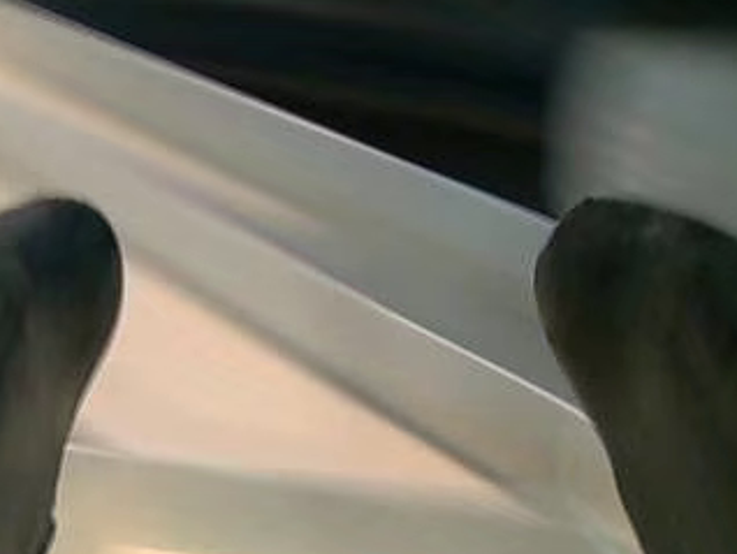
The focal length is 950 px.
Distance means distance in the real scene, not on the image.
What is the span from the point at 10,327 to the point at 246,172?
0.739 ft

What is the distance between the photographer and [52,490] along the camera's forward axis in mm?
83

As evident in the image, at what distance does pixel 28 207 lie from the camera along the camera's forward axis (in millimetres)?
89

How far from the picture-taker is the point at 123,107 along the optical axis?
0.322 metres

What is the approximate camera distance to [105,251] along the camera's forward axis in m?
0.096

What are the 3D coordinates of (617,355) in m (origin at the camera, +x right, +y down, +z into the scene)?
(0.022, 0.007, 0.090)

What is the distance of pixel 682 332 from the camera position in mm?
78

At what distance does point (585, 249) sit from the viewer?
0.315ft

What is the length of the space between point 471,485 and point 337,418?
0.119 ft

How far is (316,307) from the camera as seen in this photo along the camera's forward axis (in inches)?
9.93

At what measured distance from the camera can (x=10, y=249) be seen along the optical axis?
78mm

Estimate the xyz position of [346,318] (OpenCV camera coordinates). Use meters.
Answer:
(-0.006, 0.011, 0.248)

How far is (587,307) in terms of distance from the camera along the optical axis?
0.095 meters

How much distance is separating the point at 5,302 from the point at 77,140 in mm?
262

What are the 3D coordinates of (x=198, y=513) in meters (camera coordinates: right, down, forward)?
(-0.039, 0.053, 0.214)
